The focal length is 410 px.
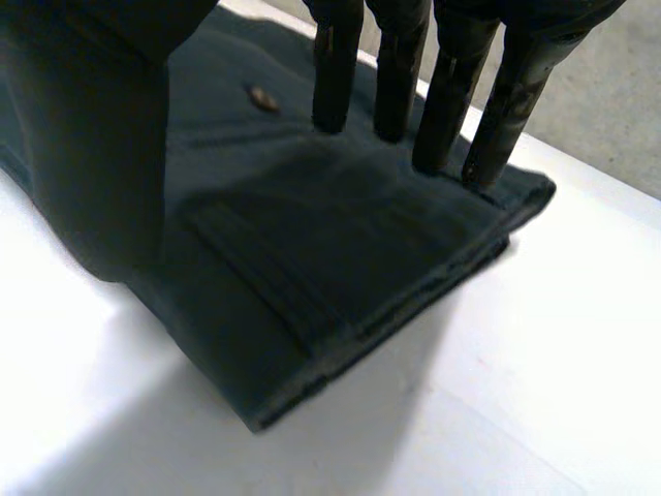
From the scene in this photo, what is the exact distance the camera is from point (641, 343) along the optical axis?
30.3 cm

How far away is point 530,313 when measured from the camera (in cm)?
28.9

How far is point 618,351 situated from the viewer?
11.44 inches

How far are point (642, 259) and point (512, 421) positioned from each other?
27.6 centimetres

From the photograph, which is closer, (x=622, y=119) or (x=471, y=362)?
(x=471, y=362)

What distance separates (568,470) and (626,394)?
86 millimetres

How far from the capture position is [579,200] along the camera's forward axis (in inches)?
17.75

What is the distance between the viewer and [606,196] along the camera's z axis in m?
0.498

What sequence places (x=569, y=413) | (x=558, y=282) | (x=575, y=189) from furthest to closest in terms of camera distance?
(x=575, y=189) → (x=558, y=282) → (x=569, y=413)

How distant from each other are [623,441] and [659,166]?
1.468ft

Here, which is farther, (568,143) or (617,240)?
(568,143)

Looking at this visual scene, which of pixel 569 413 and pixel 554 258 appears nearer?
pixel 569 413

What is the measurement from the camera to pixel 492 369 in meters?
0.246

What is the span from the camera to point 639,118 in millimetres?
520

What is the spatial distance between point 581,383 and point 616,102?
438 mm

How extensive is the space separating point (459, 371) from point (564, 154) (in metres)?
0.462

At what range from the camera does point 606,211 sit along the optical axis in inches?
17.91

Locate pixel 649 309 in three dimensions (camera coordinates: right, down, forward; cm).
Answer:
(26.9, 5.4, 33.6)

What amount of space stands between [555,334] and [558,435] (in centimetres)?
7.6

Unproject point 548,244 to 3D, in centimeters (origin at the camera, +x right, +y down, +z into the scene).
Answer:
(19.6, 0.0, 35.8)

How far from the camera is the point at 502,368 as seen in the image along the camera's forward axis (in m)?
0.249

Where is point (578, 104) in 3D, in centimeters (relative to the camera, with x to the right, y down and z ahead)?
(34.2, -19.0, 54.7)

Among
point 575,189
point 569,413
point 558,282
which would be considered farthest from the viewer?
point 575,189
